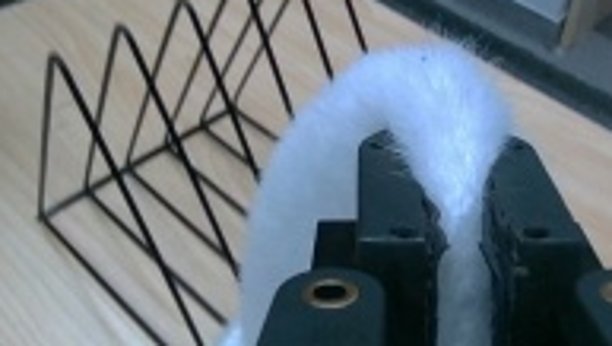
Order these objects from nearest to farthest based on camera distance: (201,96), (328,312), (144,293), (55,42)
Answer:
1. (328,312)
2. (144,293)
3. (201,96)
4. (55,42)

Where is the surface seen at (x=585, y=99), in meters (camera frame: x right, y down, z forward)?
(0.619, -0.161, 1.465)

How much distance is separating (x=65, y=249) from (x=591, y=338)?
0.42 meters

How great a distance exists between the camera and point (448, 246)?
9.0 centimetres

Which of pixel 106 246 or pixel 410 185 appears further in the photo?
pixel 106 246

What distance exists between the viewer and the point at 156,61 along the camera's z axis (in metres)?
0.57

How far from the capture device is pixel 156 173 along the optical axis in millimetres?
488

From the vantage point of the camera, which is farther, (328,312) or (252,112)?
(252,112)

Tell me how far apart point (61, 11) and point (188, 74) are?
0.15 metres

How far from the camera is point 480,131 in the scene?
10.4 centimetres

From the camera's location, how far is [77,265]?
0.43 meters

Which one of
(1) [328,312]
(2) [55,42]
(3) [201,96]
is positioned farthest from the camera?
(2) [55,42]

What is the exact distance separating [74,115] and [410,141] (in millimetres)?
460

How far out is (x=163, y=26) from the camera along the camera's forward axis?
607 millimetres

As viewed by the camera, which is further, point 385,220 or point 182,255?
point 182,255

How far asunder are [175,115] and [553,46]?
4.201 ft

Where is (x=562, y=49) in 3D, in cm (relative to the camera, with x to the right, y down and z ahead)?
(61.2, -29.4, 157.3)

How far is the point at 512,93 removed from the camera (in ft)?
1.81

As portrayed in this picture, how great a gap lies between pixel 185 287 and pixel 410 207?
353 mm

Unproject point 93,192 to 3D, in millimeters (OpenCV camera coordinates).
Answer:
(-138, 12, 473)

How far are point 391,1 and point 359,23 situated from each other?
1.20 meters

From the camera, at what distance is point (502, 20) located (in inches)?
64.21

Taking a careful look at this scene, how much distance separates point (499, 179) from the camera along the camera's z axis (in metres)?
0.09
